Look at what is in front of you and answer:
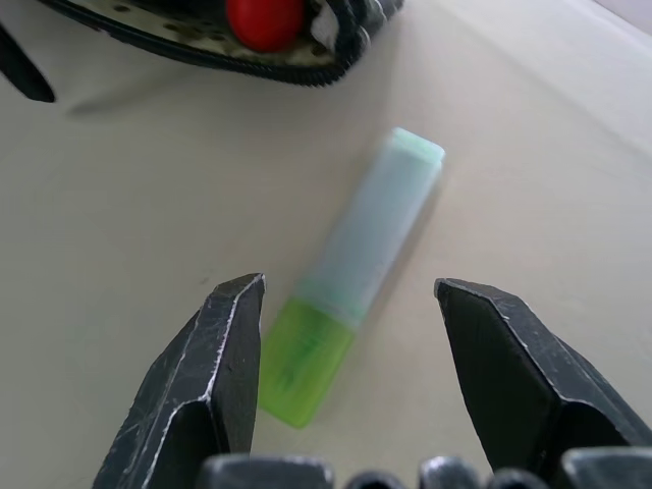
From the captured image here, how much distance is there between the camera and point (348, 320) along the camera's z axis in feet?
0.444

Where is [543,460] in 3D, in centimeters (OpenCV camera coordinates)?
(3.4, 3.3, 6.1)

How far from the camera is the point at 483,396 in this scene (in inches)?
2.96

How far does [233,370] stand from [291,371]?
67 millimetres

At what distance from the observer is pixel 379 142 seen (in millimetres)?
157

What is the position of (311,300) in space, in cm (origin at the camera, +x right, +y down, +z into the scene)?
(-0.3, 1.9, 13.8)

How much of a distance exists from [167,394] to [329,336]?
0.080m

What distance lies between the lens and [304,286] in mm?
140

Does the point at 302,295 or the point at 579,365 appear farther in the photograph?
the point at 302,295

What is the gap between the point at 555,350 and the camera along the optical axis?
0.064 m

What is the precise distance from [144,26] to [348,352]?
0.435 ft

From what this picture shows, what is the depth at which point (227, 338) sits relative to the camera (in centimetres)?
6.6

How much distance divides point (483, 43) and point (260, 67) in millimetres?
101

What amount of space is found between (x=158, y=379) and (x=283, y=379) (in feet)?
0.241

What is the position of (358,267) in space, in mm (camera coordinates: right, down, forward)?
(13, 8, 143)

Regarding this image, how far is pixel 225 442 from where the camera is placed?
6.1cm

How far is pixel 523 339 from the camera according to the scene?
66mm

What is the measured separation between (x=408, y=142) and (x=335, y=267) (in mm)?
58

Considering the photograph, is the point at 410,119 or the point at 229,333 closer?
the point at 229,333

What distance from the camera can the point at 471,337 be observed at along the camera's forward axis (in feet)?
0.264

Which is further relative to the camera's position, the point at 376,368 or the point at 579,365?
the point at 376,368
